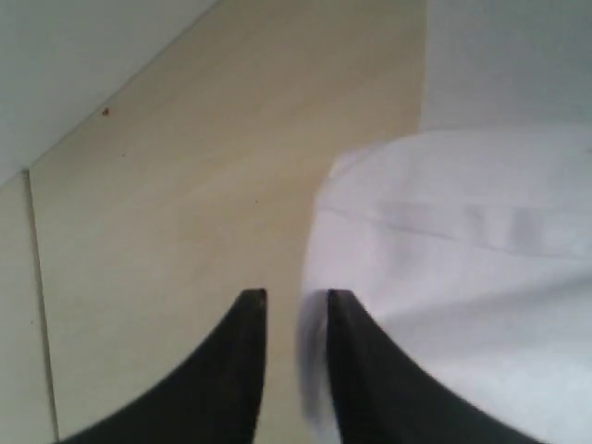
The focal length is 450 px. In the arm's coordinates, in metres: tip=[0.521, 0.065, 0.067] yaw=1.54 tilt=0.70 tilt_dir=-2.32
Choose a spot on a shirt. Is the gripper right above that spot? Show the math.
Shirt: pixel (463, 277)
Going straight down, the gripper lands at: (416, 289)
Gap right in the image: about 0.021 m
Gap up in the image: about 0.007 m
Image right, in the arm's axes = (cos(yaw), sin(yaw)) = (cos(1.54), sin(1.54)) = (0.031, 1.000)
Image up, in the arm's axes = (-sin(yaw), cos(yaw)) = (-1.000, 0.031)
Move = gap right * image right + gap up * image up = 0.021 * (0.031, 1.000) + 0.007 * (-1.000, 0.031) = (-0.006, 0.021) m
New position = tip + move = (0.521, 0.065) + (-0.006, 0.021) = (0.515, 0.086) m
Length of the move = sqrt((-0.006)^2 + 0.021^2) = 0.022 m
Lined up (within 0.02 m)? 0.022 >= 0.02, so no
